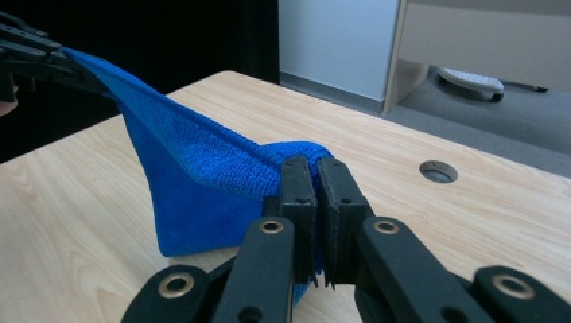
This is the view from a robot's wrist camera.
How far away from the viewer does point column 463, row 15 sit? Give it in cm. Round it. 124 cm
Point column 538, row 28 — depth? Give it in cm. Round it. 113 cm
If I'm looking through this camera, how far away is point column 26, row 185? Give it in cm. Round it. 43 cm
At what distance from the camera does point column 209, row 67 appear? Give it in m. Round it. 1.50 m
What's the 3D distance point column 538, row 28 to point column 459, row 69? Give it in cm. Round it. 29 cm
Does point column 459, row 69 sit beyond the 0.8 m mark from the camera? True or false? true
